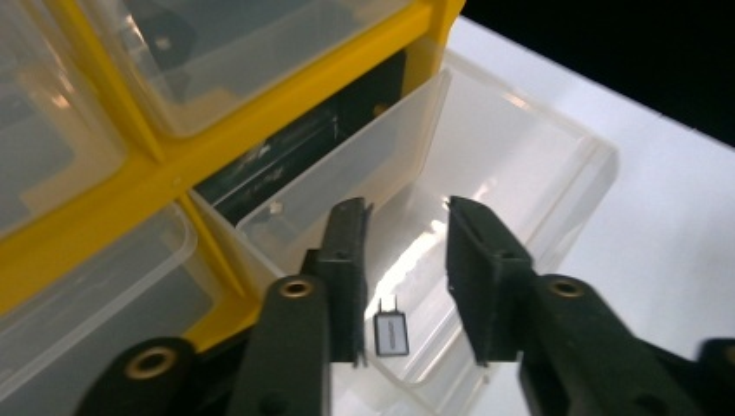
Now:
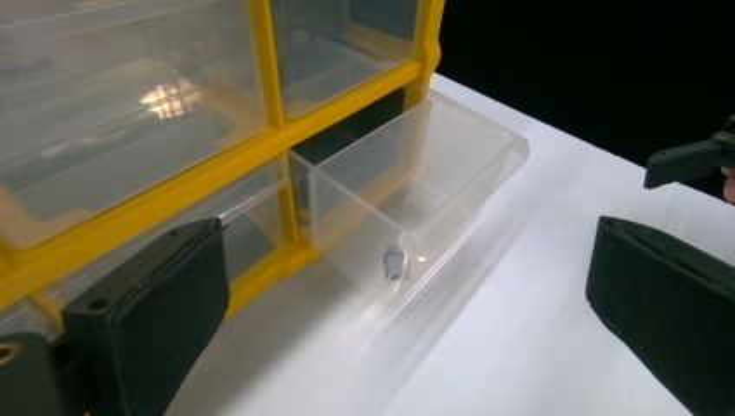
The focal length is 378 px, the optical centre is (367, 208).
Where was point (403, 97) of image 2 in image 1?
[403, 67]
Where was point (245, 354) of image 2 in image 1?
out of view
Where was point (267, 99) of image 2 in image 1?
[111, 110]
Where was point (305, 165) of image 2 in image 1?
[221, 223]
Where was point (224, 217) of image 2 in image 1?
[56, 343]
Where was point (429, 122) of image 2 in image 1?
[444, 104]
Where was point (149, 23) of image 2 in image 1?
out of view
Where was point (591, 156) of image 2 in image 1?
[658, 131]
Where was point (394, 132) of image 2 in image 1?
[388, 130]
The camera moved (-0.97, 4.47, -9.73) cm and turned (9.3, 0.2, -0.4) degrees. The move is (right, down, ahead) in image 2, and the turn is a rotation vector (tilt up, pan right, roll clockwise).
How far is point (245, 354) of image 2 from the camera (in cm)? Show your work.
Same point in image 1: out of view, so can't triangulate
Depth ≈ 23.4 cm
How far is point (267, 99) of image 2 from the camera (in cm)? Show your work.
Same point in image 1: (111, 110)
Lens distortion: small
Without the rotation = (111, 110) rotated by (-9.3, -0.2, 0.4) degrees = (117, 171)
Disparity in x = 117 − 267 = -150 px
Pixels from centre = 117 − 367 = -250 px
Depth = (focal length × move right − pixels from centre × move ahead) ÷ disparity = (378 × (-0.97) − (-250) × (-9.73)) ÷ (-150) = (-366.66 − 2432.5) ÷ (-150) = -2799.16 ÷ (-150) = 18.7 cm
